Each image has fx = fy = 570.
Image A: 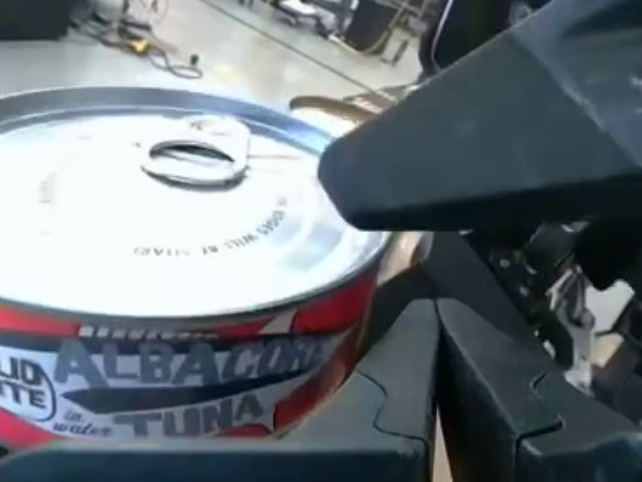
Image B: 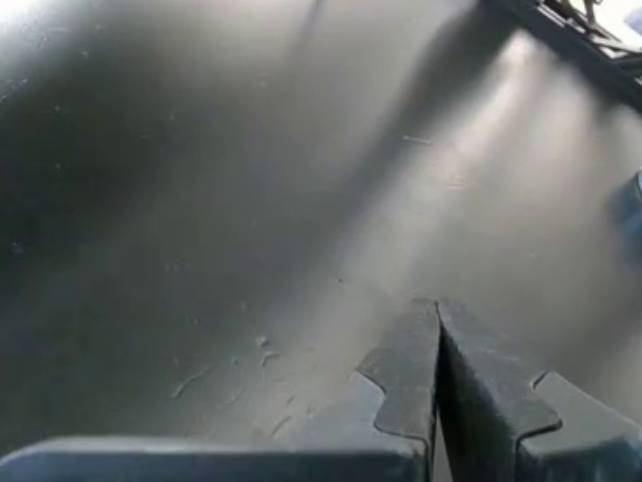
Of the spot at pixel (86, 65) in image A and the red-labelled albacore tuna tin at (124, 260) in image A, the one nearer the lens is the red-labelled albacore tuna tin at (124, 260) in image A.
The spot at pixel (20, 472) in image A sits 3.6 cm from the camera.
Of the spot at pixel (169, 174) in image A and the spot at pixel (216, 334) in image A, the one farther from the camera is the spot at pixel (169, 174) in image A.
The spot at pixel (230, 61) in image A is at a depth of 372.3 cm.
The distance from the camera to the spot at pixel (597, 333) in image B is 32.4 cm.
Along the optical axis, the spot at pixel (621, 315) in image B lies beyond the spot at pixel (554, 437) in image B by 28.5 cm.
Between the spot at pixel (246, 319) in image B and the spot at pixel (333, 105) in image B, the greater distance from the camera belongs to the spot at pixel (333, 105) in image B.
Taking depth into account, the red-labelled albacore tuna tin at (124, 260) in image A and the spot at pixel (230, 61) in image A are 385.4 cm apart.
